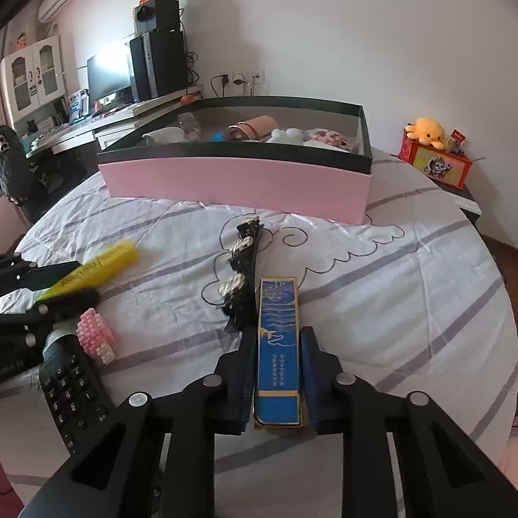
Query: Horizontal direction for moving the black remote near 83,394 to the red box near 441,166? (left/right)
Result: right
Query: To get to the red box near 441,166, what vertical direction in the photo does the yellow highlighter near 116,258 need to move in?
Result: up
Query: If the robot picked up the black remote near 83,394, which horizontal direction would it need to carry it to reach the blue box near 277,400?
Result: right
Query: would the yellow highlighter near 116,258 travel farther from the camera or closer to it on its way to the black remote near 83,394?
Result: closer
